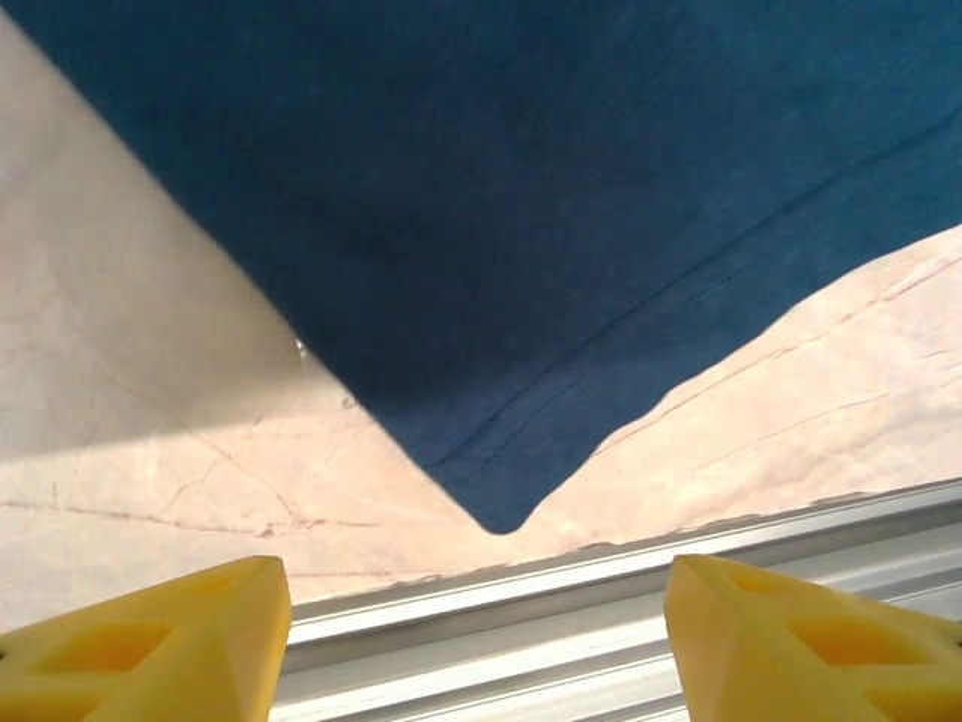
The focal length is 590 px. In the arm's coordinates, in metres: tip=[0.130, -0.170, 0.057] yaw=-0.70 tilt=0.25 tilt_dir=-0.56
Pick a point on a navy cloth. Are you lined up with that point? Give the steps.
Navy cloth: pixel (519, 211)
Going straight down, the gripper lands at: (429, 451)
Error right in the image ≈ 0.019 m
Error up in the image ≈ 0.051 m
Image right, in the arm's axes = (cos(yaw), sin(yaw)) = (cos(-0.70), sin(-0.70)) = (0.765, -0.644)
Image up, in the arm's axes = (-sin(yaw), cos(yaw)) = (0.644, 0.765)
Move = error right · image right + error up · image up = 0.019 · (0.765, -0.644) + 0.051 · (0.644, 0.765) = (0.047, 0.027) m
Goal = tip + move = (0.130, -0.170) + (0.047, 0.027) = (0.177, -0.143) m
Length of the move = √(0.047² + 0.027²) = 0.054 m
Lined up (within 0.02 m)? 0.054 ≥ 0.02, so no
